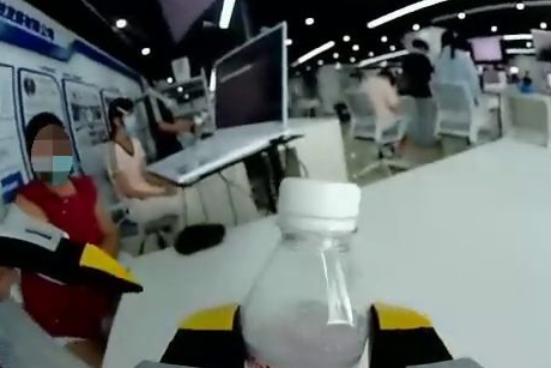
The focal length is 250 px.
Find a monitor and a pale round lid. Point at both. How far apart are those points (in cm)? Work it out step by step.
Monitor: pixel (249, 84), depth ≈ 55.6 cm
Pale round lid: pixel (312, 204), depth ≈ 9.0 cm
Offset in the image plane ≈ 30.2 cm
Depth offset = 55.6 - 9.0 = 46.6 cm
Straight-line distance = √(offset in the image plane² + depth offset²) = √(30.2² + 46.6²) = 55.5 cm
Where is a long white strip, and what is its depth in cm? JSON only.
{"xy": [312, 54], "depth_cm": 427.2}
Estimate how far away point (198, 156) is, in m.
0.486
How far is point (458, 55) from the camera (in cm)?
195.6
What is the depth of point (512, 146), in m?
0.629
